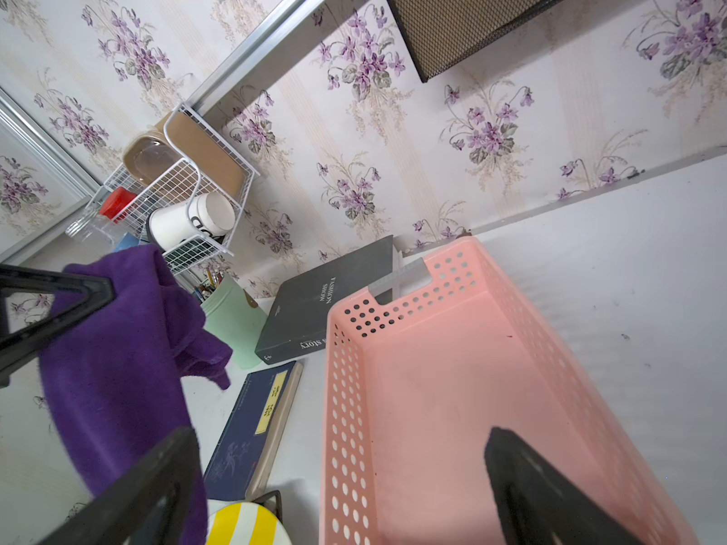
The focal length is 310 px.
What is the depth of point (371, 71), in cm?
44.7
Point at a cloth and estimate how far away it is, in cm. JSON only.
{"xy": [114, 366], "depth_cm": 19.6}
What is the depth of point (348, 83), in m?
0.47
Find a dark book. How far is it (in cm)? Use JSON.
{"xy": [293, 332], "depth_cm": 52.6}
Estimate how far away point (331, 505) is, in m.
0.26
